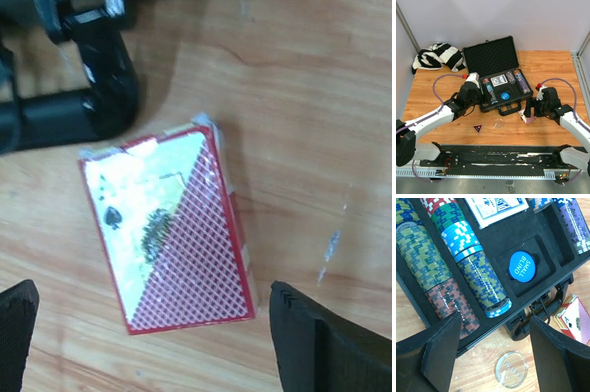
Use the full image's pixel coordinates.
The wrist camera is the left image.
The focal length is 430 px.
Question: What's the spatial distance between the red-backed card deck at x=171, y=233 and the case handle at x=21, y=109? Reply in plain English.
Answer: The red-backed card deck at x=171, y=233 and the case handle at x=21, y=109 sit about 9.2 centimeters from each other.

Question: I need the width of the red-backed card deck at x=171, y=233. Reply in plain English.
Answer: Edge to edge, the red-backed card deck at x=171, y=233 spans 6.5 centimeters.

